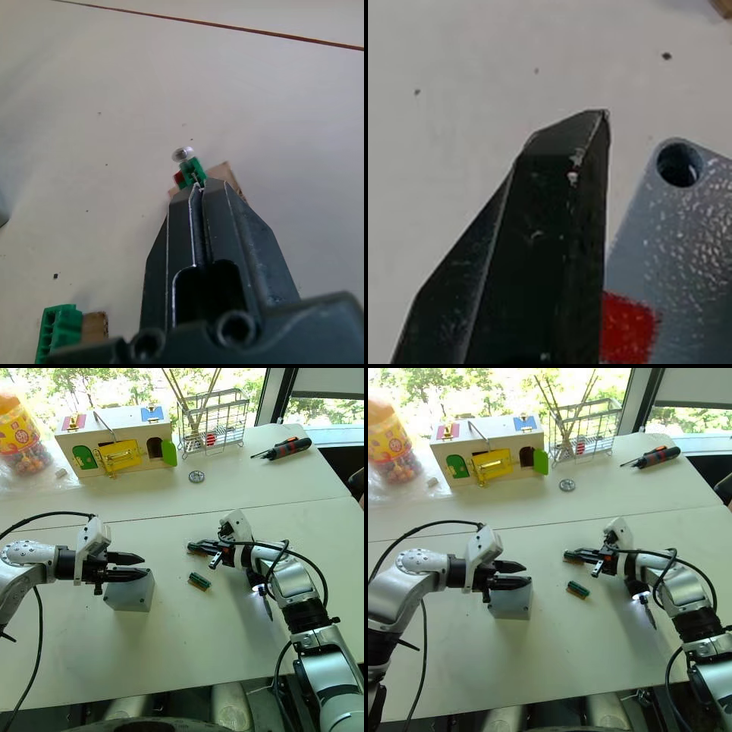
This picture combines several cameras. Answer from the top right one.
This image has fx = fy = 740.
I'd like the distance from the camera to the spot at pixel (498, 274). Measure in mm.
Close to 68 mm.

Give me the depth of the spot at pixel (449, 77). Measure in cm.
18.7 cm or so.

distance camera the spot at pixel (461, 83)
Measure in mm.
About 186 mm.

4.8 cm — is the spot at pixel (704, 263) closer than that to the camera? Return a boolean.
false

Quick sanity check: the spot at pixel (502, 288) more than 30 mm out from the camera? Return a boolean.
true

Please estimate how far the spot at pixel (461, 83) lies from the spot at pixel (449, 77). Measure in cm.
About 0.3 cm apart.

